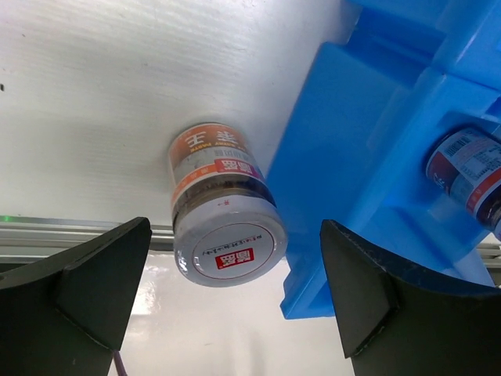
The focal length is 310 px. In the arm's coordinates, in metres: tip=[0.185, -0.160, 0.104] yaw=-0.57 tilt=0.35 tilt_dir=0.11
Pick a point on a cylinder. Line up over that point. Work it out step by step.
Cylinder: pixel (230, 235)
Going straight down, the gripper lands at: (233, 225)
Offset right in the picture ~ -0.002 m
Offset up in the picture ~ -0.005 m
Picture right, in the arm's axes = (cos(yaw), sin(yaw)) = (cos(-0.57), sin(-0.57)) = (0.842, -0.540)
Picture up, in the arm's axes = (-sin(yaw), cos(yaw)) = (0.540, 0.842)
Move = offset right * picture right + offset up * picture up = -0.002 * (0.842, -0.540) + (-0.005) * (0.540, 0.842) = (-0.004, -0.003) m
Goal = tip + move = (0.185, -0.160) + (-0.004, -0.003) = (0.181, -0.163) m
Distance to move = sqrt((-0.004)**2 + (-0.003)**2) = 0.005 m
Lined up already (within 0.02 m)? 0.005 < 0.02, so yes
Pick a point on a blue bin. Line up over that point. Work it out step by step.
Blue bin: pixel (373, 110)
Going straight down, the gripper lands at: (233, 225)
Offset right in the picture ~ 0.072 m
Offset up in the picture ~ 0.046 m
Picture right, in the arm's axes = (cos(yaw), sin(yaw)) = (cos(-0.57), sin(-0.57)) = (0.842, -0.540)
Picture up, in the arm's axes = (-sin(yaw), cos(yaw)) = (0.540, 0.842)
Move = offset right * picture right + offset up * picture up = 0.072 * (0.842, -0.540) + 0.046 * (0.540, 0.842) = (0.085, 0.000) m
Goal = tip + move = (0.185, -0.160) + (0.085, 0.000) = (0.270, -0.160) m
Distance to move = sqrt(0.085**2 + 0.000**2) = 0.085 m
Lined up already (within 0.02 m)? 0.085 >= 0.02, so no
